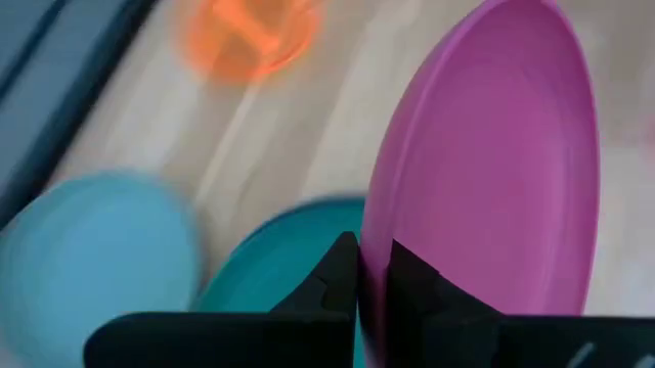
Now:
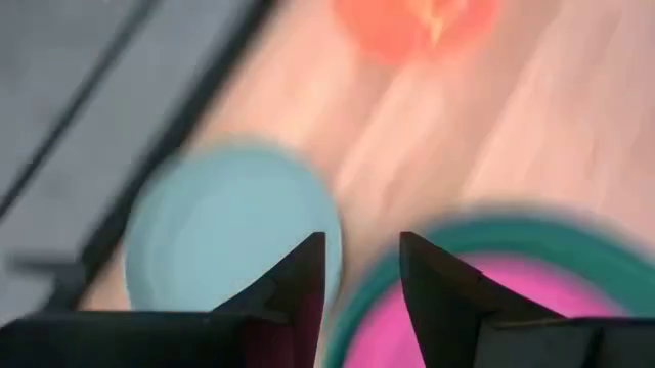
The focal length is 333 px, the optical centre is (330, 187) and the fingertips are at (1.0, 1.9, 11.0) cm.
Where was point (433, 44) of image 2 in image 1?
[271, 62]
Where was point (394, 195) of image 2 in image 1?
[244, 195]
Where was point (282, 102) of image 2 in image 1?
[144, 128]
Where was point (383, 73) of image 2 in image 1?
[232, 92]
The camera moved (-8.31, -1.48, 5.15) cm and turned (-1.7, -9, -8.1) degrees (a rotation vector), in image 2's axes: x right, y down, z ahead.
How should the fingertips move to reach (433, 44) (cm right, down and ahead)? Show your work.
Match in image 1: (271, 62)
Lens distortion: small
Without the rotation = (271, 62) rotated by (1.7, 9, 8.1) degrees = (342, 49)
Parallax in x = 342 - 433 = -91 px
Pixels from centre = 342 - 330 = 12 px
Depth = (focal length * move right - pixels from centre * move ahead) / parallax = (333 * (-8.31) - 12 * 5.15) / (-91) = (-2767.23 - 61.8) / (-91) = -2829.03 / (-91) = 31.1 cm
Right of the camera: about 9.7 cm
Down from the camera: about -13.5 cm
Offset = (right, down, depth) - fingertips = (9.7, -13.5, 31.1) - (1.0, 1.9, 11.0) = (8.7, -15.4, 20.1) cm
Is that point where the fingertips would close? no
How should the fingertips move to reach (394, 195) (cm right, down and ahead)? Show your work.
Match in image 1: (244, 195)
Lens distortion: small
Without the rotation = (244, 195) rotated by (1.7, 9, 8.1) degrees = (298, 177)
Parallax in x = 298 - 394 = -96 px
Pixels from centre = 298 - 330 = -32 px
Depth = (focal length * move right - pixels from centre * move ahead) / parallax = (333 * (-8.31) - (-32) * 5.15) / (-96) = (-2767.23 - (-164.8)) / (-96) = -2602.43 / (-96) = 27.1 cm
Right of the camera = (x - centre x) * depth / focal length = (394 - 330) * 27.1 / 333 = 5.2 cm
Down from the camera = (y - centre y) * depth / focal length = (195 - 187) * 27.1 / 333 = 0.7 cm
Offset = (right, down, depth) - fingertips = (5.2, 0.7, 27.1) - (1.0, 1.9, 11.0) = (4.2, -1.2, 16.1) cm
Is that point where the fingertips would close? no
